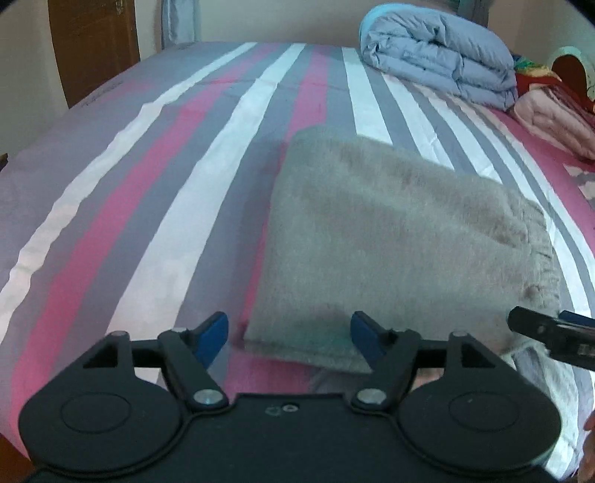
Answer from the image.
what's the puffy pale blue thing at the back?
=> a folded duvet
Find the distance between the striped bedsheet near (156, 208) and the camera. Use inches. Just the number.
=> 10.7
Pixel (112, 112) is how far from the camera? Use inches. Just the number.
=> 17.9
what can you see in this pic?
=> a bed with a striped sheet, a grey piece of cloth, some folded bedding, a brown door and a black gripper.
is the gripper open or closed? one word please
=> open
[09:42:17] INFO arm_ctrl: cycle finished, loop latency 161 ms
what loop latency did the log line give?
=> the loop latency was 161 ms.
